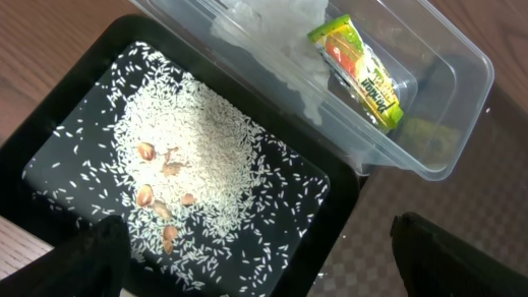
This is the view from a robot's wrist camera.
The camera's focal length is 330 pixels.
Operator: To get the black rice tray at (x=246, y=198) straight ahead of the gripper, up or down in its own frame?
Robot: Down.
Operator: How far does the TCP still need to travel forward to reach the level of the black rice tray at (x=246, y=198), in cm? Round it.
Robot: About 18 cm.
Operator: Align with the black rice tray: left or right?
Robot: Left.
